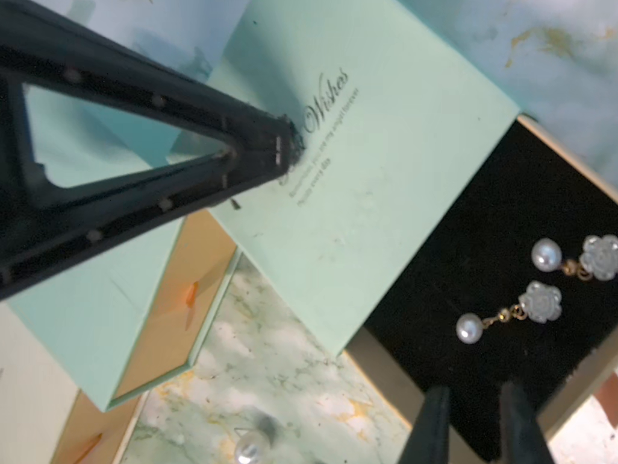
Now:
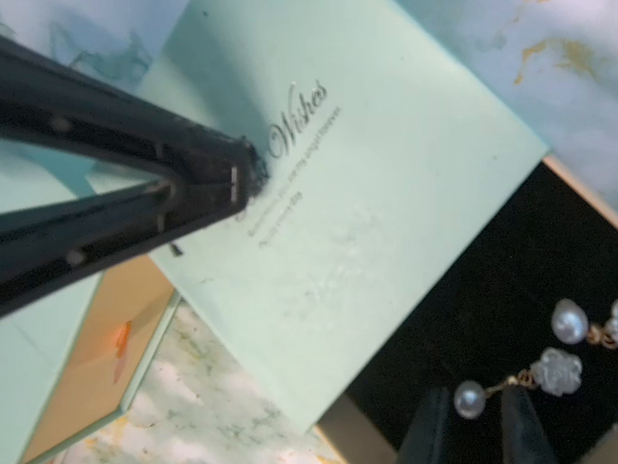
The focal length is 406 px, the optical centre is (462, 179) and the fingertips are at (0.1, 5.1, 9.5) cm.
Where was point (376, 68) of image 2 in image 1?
[385, 56]
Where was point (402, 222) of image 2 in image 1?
[408, 177]
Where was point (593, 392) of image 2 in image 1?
[571, 318]
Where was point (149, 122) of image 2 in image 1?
[217, 101]
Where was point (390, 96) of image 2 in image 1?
[397, 77]
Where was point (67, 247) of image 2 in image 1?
[160, 196]
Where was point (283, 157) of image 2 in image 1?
[315, 132]
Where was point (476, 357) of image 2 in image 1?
[475, 294]
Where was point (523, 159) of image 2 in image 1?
[501, 119]
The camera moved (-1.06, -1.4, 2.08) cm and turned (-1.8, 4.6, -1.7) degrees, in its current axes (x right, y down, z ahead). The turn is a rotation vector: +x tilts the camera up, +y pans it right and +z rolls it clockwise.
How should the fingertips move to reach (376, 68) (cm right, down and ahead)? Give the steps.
In image 1: (385, 56)
Lens distortion: small
Without the rotation = (385, 56) rotated by (1.8, -4.6, 1.7) degrees = (354, 37)
Parallax in y = 37 - 68 = -31 px
Pixels from centre = 37 - 179 = -142 px
Depth = (focal length * move down - pixels from centre * move ahead) / parallax = (406 * (-1.4) - (-142) * 2.08) / (-31) = (-568.4 - (-295.36)) / (-31) = -273.04 / (-31) = 8.8 cm
Right of the camera = (x - centre x) * depth / focal length = (376 - 462) * 8.8 / 406 = -1.9 cm
Down from the camera = (y - centre y) * depth / focal length = (68 - 179) * 8.8 / 406 = -2.4 cm
Offset = (right, down, depth) - fingertips = (-1.9, -2.4, 8.8) - (0.1, 5.1, 9.5) = (-2.0, -7.5, -0.7) cm
If I closed now, would that point be between the fingertips? no
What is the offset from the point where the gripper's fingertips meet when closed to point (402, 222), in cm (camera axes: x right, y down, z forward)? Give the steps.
In image 1: (408, 177)
Lens distortion: small
Without the rotation = (408, 177) rotated by (1.8, -4.6, 1.7) degrees = (375, 162)
Parallax in y = 162 - 222 = -60 px
Pixels from centre = 162 - 179 = -17 px
Depth = (focal length * move down - pixels from centre * move ahead) / parallax = (406 * (-1.4) - (-17) * 2.08) / (-60) = (-568.4 - (-35.36)) / (-60) = -533.04 / (-60) = 8.9 cm
Right of the camera = (x - centre x) * depth / focal length = (402 - 462) * 8.9 / 406 = -1.3 cm
Down from the camera = (y - centre y) * depth / focal length = (222 - 179) * 8.9 / 406 = 0.9 cm
Offset = (right, down, depth) - fingertips = (-1.3, 0.9, 8.9) - (0.1, 5.1, 9.5) = (-1.4, -4.2, -0.6) cm
If I closed now, would that point be between the fingertips? no
